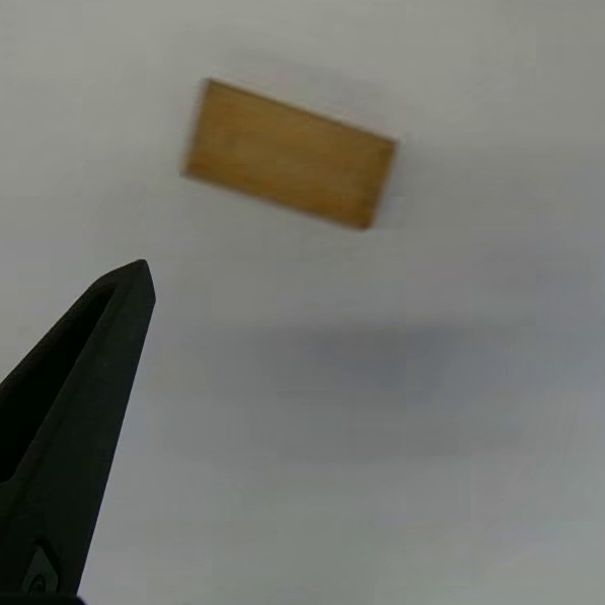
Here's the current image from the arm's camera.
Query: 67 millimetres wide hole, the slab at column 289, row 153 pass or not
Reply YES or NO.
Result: YES
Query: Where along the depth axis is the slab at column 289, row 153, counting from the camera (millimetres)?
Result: 204 millimetres
